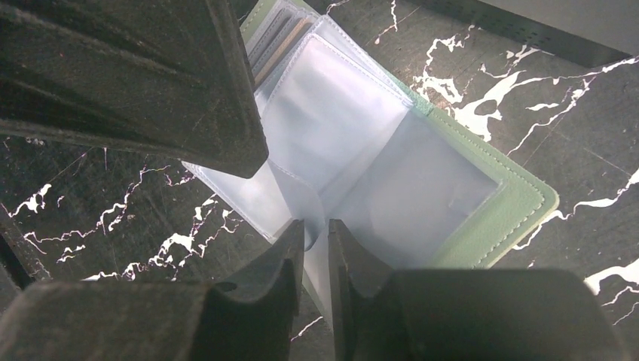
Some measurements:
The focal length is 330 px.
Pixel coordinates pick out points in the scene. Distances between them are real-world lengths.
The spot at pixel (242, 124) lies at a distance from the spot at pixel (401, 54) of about four inches.
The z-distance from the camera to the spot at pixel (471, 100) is six inches.
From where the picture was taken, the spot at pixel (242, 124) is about four inches away.
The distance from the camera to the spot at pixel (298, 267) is five inches.
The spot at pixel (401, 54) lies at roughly six inches from the camera.
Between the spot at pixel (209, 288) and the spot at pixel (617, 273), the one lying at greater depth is the spot at pixel (617, 273).
